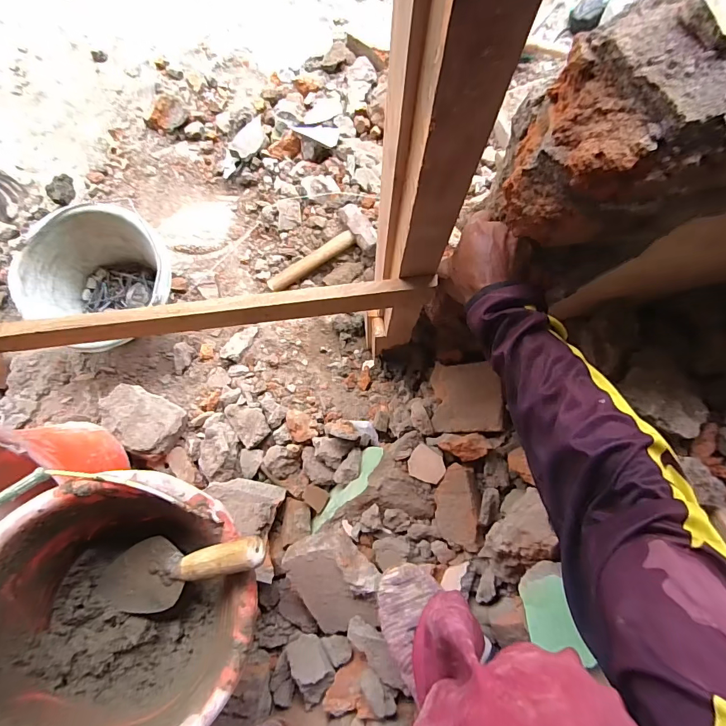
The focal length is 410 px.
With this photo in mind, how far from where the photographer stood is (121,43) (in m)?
1.107

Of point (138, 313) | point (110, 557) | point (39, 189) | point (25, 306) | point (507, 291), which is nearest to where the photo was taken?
point (507, 291)

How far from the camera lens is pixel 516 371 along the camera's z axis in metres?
0.374

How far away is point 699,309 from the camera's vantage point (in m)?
0.486

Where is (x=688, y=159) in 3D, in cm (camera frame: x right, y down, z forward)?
(21.2, -13.2, 27.2)

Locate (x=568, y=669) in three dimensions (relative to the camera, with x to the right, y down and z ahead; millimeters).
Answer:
(103, 153, 200)

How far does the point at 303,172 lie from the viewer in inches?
37.44

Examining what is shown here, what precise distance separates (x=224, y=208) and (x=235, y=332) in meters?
0.320

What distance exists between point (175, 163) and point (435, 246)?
87.7 centimetres

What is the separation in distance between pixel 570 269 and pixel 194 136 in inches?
37.65

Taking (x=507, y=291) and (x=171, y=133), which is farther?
(x=171, y=133)

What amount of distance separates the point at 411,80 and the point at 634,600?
1.101 feet

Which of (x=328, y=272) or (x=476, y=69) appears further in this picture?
(x=328, y=272)

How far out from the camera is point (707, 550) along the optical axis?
25.9 cm

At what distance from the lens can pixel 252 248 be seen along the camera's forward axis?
0.930 m

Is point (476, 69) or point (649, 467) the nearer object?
point (476, 69)

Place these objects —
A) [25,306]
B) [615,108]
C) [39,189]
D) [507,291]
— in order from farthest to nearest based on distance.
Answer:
1. [39,189]
2. [25,306]
3. [507,291]
4. [615,108]

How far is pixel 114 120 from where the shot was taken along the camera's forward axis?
3.385 feet

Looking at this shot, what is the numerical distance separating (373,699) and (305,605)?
16.0 cm

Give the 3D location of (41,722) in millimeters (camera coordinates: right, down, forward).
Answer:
(-335, 376, 413)

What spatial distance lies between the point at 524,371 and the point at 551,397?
0.033m

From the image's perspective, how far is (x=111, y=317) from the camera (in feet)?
1.434

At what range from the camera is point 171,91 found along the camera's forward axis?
3.402ft
